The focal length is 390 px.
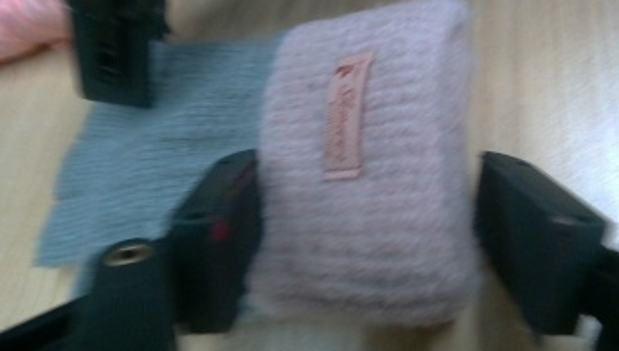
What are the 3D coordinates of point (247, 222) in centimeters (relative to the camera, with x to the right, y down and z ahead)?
(-1.3, 1.0, 8.5)

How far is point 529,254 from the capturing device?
69 millimetres

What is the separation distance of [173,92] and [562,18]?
5.78 inches

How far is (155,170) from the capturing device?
0.142 meters

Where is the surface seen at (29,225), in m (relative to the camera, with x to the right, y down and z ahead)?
(-0.132, 0.024, 0.192)

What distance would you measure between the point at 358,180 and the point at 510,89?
66 millimetres

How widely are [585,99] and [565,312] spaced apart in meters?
0.070

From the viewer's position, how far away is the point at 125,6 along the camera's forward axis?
14.0 cm

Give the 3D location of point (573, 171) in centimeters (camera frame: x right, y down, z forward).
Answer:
(7.0, -0.1, 10.0)

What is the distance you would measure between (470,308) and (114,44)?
14.8cm

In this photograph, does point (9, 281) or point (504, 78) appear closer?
point (504, 78)

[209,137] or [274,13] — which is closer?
[209,137]

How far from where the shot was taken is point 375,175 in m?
0.084

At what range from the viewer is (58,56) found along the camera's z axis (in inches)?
9.83

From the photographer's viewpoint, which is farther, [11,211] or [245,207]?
[11,211]

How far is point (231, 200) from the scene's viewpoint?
3.03 inches

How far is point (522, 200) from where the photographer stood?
0.071m

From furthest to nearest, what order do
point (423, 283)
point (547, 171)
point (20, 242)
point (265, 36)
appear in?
point (20, 242)
point (265, 36)
point (547, 171)
point (423, 283)

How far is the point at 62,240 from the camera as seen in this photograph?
0.149 metres

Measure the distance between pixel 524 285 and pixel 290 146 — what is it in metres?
0.058

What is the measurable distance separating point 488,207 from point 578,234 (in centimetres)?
2.5

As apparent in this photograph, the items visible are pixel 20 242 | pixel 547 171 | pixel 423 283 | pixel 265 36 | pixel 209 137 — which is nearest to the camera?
pixel 423 283

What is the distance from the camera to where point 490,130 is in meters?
0.114
